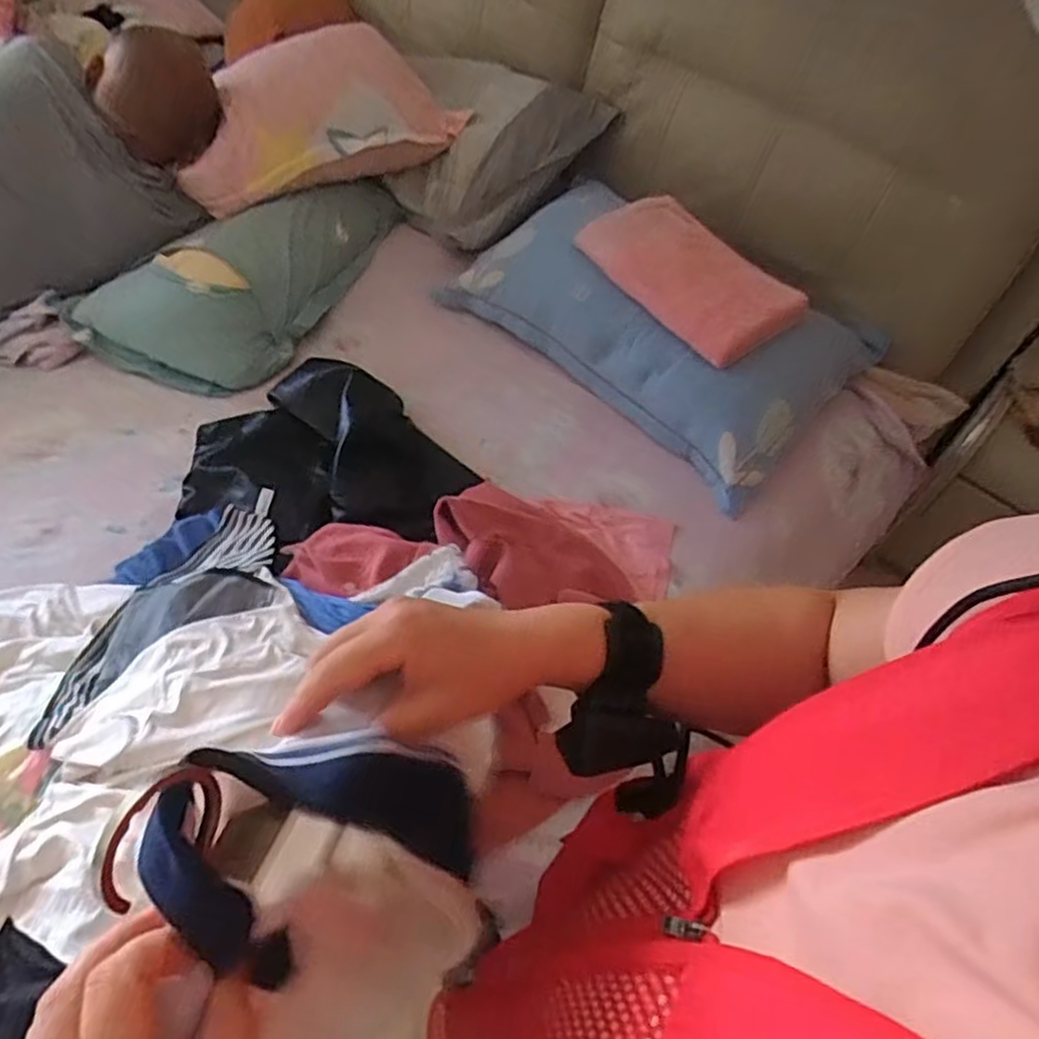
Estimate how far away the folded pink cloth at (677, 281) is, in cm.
128.8
